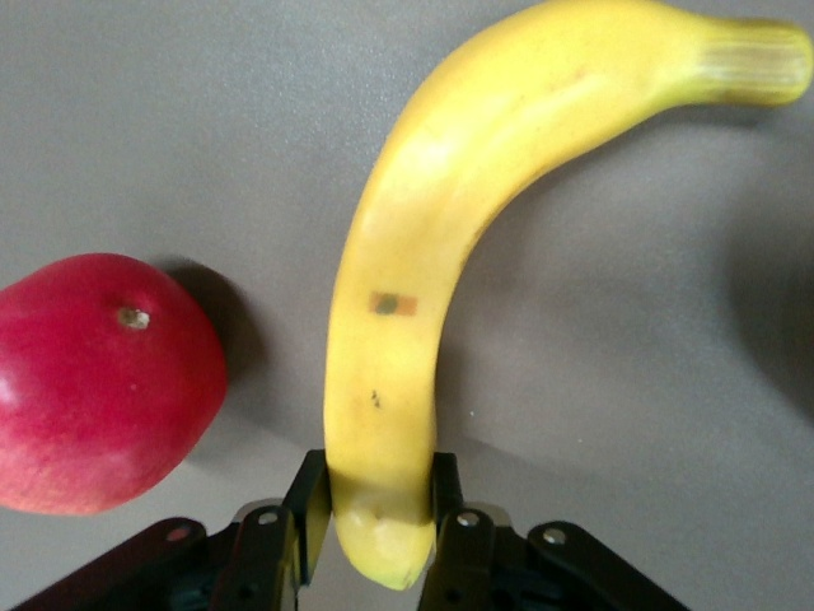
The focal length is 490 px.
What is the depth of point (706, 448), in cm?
15.2
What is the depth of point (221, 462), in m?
0.196
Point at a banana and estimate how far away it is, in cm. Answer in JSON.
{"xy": [561, 77], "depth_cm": 10.7}
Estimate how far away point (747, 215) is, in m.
0.136
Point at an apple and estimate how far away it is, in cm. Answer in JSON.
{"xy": [115, 363], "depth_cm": 12.9}
